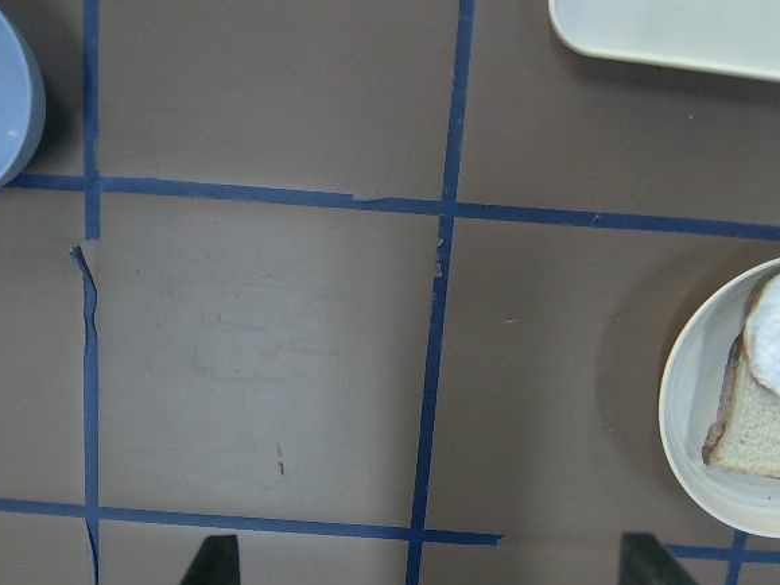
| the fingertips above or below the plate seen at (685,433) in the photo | below |
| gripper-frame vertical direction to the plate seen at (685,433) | down |
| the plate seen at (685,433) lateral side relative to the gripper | right |
